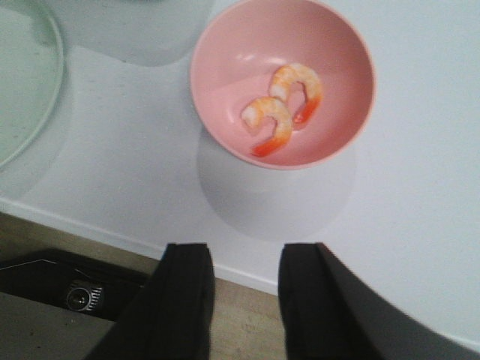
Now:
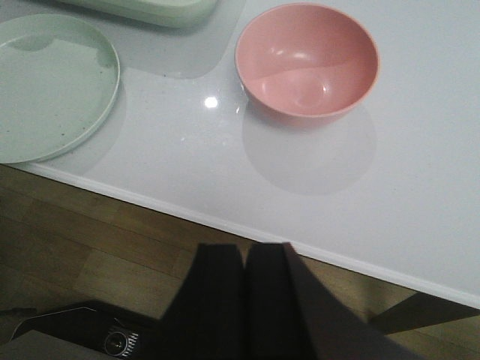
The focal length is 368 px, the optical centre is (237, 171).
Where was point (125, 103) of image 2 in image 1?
[72, 100]
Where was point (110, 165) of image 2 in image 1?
[55, 186]
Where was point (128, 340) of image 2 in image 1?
[91, 295]
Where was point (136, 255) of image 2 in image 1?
hidden
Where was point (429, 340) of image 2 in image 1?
hidden
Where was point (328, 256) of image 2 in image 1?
hidden
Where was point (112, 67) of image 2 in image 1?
[52, 46]
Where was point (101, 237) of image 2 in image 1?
hidden
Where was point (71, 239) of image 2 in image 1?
hidden
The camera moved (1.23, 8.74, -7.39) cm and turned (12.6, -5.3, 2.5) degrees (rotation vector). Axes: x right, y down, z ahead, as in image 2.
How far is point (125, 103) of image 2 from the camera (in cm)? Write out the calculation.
Match in image 1: (72, 100)
Lens distortion: small
Without the rotation = (72, 100) rotated by (-12.6, 5.3, -2.5) degrees = (113, 189)
Shift in y = 189 − 103 = 86 px
Pixels from centre = 189 − 171 = 18 px
Depth = (focal length × move down − pixels from centre × move ahead) / shift = (368 × 8.74 − 18 × (-7.39)) / 86 = (3216.32 − (-133.02)) / 86 = 3349.34 / 86 = 38.9 cm
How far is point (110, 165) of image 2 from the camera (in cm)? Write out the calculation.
Match in image 1: (55, 186)
Lens distortion: small
Without the rotation = (55, 186) rotated by (-12.6, 5.3, -2.5) degrees = (93, 274)
Shift in y = 274 − 165 = 109 px
Pixels from centre = 274 − 171 = 103 px
Depth = (focal length × move down − pixels from centre × move ahead) / shift = (368 × 8.74 − 103 × (-7.39)) / 109 = (3216.32 − (-761.17)) / 109 = 3977.49 / 109 = 36.5 cm
